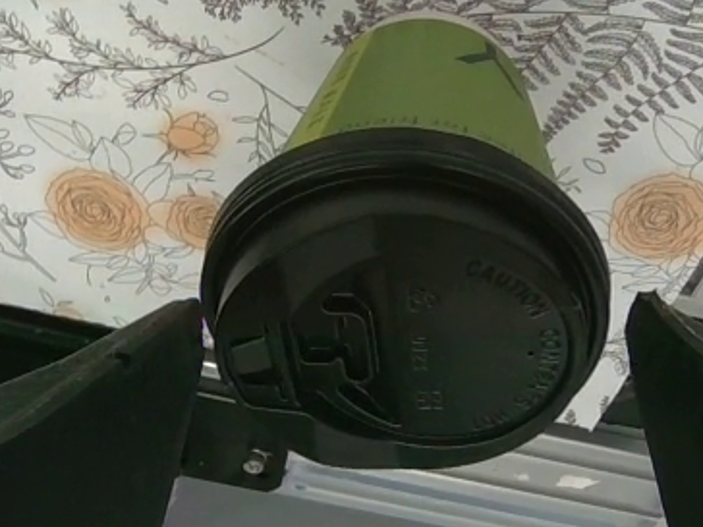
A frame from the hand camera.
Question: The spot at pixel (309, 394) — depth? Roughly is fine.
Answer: 7in

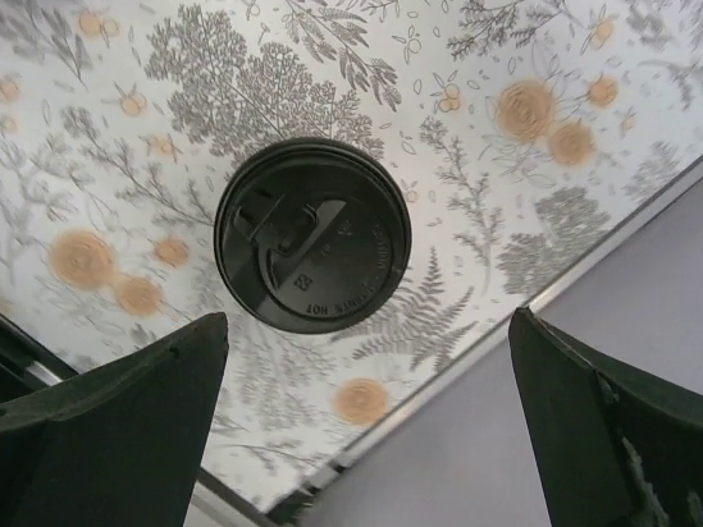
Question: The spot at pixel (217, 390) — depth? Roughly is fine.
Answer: 6in

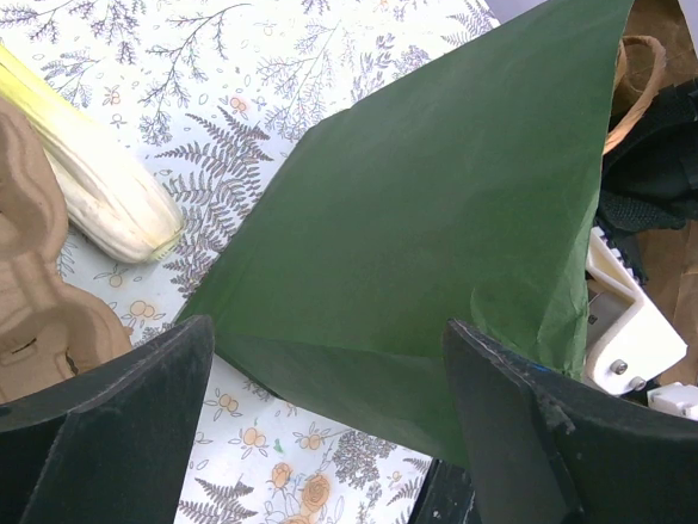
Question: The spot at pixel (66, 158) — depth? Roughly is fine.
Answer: 11in

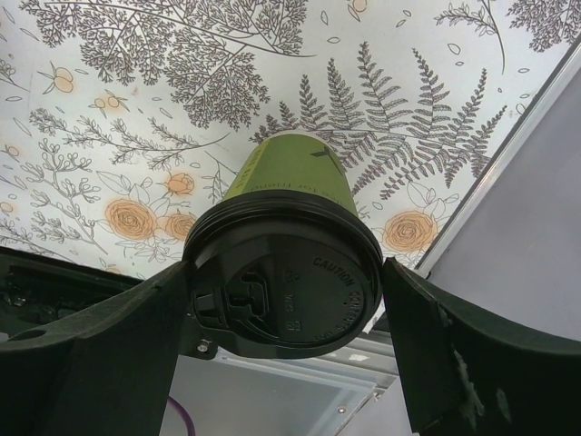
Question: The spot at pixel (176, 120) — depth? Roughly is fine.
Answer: 9in

